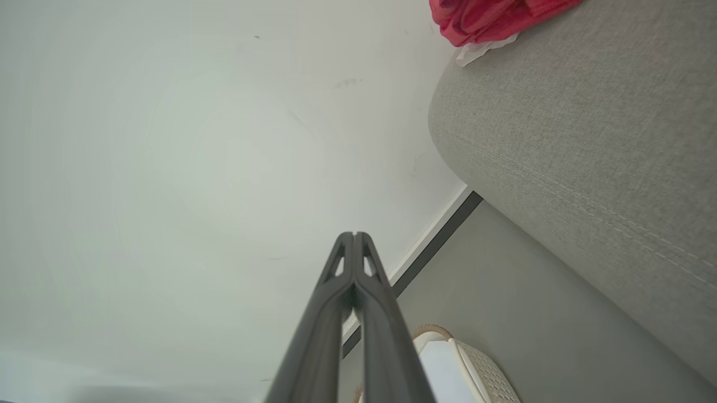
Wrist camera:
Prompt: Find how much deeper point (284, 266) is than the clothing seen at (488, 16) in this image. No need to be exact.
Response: about 46 centimeters

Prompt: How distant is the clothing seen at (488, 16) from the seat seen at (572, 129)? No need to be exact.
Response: about 13 centimeters

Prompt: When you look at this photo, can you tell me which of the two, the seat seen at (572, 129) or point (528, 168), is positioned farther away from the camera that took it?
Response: point (528, 168)

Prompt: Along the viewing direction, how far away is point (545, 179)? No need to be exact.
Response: about 21 centimeters

